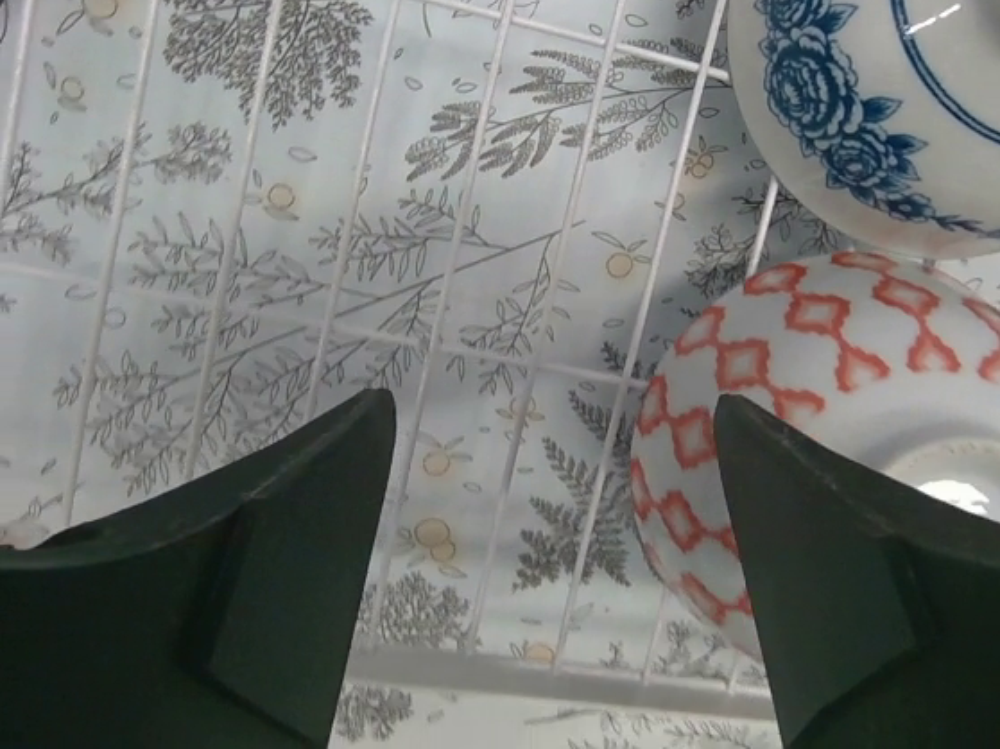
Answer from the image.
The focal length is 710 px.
If the gripper stays perfectly still, does the blue-and-white bowl @ (938, 45) have to move to the right to line up with it?
A. No
B. Yes
A
Does the pink-patterned bowl @ (909, 377) need to be pushed right or left to be horizontally centred in the photo?
A. right
B. left
B
Judging by the image, which way, down or up, should the pink-patterned bowl @ (909, 377) go to reach the blue-and-white bowl @ (938, 45)?
A. up
B. down
A
